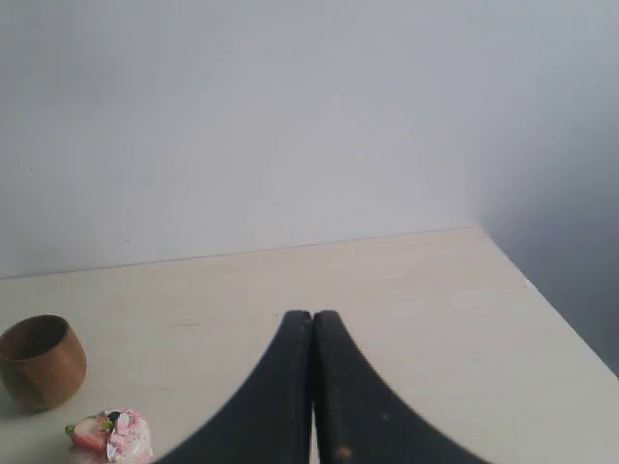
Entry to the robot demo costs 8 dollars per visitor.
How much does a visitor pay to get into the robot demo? 8 dollars
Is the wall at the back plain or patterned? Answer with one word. Plain
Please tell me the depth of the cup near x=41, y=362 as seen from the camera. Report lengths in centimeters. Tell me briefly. The cup near x=41, y=362 sits about 44.5 cm away.
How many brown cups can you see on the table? There is one brown cup.
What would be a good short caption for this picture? Robot gripper over a nearly empty table
